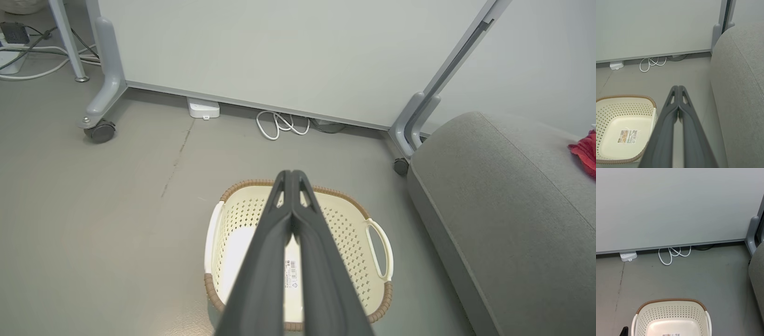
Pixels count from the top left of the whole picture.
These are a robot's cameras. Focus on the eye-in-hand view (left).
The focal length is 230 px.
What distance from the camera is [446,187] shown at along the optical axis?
1.777ft

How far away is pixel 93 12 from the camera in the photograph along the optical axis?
1.699ft

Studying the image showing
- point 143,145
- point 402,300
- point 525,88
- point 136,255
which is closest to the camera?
point 136,255

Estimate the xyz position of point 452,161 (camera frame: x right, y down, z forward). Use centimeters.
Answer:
(37.8, 0.3, 54.0)

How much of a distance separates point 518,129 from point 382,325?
20.16 inches

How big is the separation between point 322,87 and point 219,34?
334mm

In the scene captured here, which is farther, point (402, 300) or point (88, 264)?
point (402, 300)

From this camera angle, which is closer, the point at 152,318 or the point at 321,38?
the point at 152,318

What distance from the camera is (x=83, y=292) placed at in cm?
36.8

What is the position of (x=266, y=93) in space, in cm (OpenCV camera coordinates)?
(-9.6, -21.4, 72.5)

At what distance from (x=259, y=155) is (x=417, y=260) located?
529mm

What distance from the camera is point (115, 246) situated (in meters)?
0.43

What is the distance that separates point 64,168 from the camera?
1.656 ft

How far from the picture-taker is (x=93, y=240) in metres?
0.42

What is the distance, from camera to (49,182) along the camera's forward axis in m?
0.47

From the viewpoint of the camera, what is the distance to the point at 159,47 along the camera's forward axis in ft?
1.96

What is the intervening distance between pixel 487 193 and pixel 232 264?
536 mm
